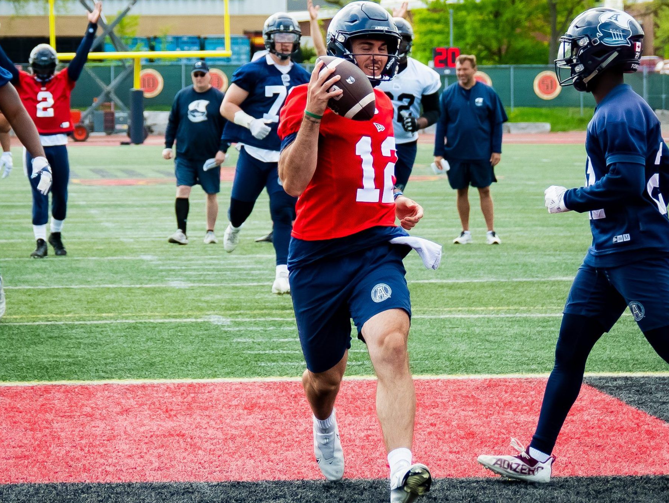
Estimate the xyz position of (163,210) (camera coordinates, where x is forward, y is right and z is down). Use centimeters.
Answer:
(2878, -258, -62)

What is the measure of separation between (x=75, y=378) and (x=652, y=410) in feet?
11.3

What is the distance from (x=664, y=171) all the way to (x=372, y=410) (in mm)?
2707

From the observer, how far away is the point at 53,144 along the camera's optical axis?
64.3 feet

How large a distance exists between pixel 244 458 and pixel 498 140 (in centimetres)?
1401

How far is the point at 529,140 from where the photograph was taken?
219ft

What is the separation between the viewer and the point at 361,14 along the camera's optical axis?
7.57m

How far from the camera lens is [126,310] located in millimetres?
15147

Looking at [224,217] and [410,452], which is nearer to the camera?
[410,452]

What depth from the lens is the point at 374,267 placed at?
740cm

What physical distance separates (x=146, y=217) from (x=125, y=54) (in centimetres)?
2333

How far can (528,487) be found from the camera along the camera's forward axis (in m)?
7.91

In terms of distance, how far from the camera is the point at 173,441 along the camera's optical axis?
904 centimetres

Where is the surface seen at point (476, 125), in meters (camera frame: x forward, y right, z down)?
(21.86, 1.63, -1.44)

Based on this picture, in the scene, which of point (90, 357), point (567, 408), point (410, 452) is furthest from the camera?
point (90, 357)

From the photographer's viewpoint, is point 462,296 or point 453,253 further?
point 453,253

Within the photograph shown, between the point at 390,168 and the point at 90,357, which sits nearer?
the point at 390,168

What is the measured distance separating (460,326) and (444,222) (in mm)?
11771

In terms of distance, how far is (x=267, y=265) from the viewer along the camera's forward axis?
63.3ft

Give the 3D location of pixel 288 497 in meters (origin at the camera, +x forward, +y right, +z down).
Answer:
(7.67, -0.19, 0.99)

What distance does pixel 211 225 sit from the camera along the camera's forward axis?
2289 centimetres

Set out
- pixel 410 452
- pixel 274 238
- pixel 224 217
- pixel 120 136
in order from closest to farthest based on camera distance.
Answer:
pixel 410 452
pixel 274 238
pixel 224 217
pixel 120 136

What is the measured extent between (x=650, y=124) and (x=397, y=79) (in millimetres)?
9890
